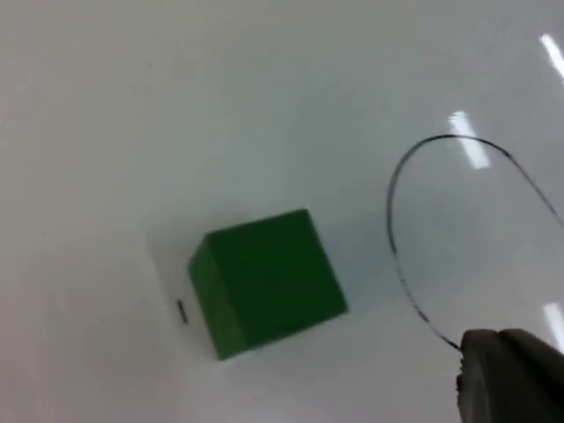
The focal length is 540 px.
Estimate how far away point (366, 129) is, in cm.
34.0
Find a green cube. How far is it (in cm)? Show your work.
Position in the image: (263, 282)
Edges: (243, 224), (285, 336)
Span in pixels = sqrt((285 - 243)^2 + (336 - 224)^2) = 120 px
True span: about 4.9 cm
Distance from the camera = focal length * true span / span in pixels = 540 * 4.9 / 120 = 22.1 cm
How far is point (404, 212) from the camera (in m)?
0.325
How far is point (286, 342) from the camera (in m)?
0.270
